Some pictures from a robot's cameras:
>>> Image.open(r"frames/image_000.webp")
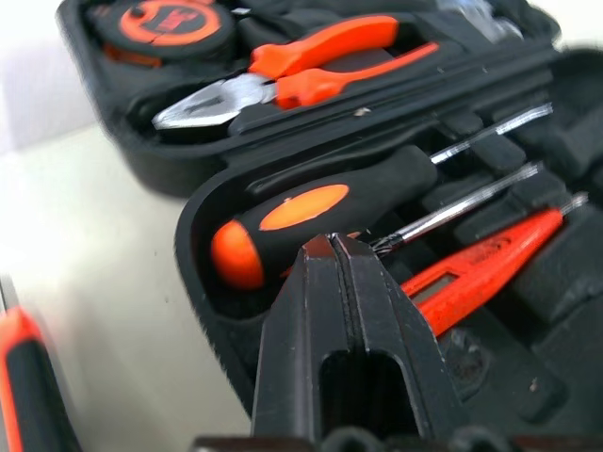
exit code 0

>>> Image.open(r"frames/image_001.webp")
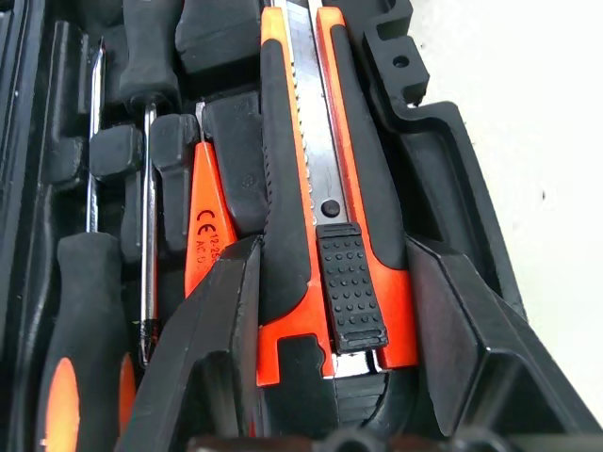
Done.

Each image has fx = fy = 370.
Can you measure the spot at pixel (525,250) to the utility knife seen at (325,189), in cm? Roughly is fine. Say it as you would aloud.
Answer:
Six centimetres.
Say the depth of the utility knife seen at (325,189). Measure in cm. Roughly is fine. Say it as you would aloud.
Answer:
Twelve centimetres.
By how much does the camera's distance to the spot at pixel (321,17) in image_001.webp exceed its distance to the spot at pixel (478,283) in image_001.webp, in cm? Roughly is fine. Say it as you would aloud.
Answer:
Five centimetres.
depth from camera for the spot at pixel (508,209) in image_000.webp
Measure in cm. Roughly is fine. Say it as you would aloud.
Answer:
Thirteen centimetres.
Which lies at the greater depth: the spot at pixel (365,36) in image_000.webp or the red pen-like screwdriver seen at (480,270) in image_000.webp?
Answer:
The spot at pixel (365,36) in image_000.webp.
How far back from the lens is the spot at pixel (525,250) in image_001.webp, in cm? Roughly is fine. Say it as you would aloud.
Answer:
Eleven centimetres.
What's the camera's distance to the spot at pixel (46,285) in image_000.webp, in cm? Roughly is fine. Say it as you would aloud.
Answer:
Eleven centimetres.
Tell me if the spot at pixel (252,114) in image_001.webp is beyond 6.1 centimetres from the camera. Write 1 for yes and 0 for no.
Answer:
1
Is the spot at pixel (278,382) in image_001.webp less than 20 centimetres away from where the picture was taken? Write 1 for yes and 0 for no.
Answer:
1
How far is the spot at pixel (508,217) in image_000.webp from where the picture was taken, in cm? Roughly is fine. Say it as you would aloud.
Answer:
Thirteen centimetres.
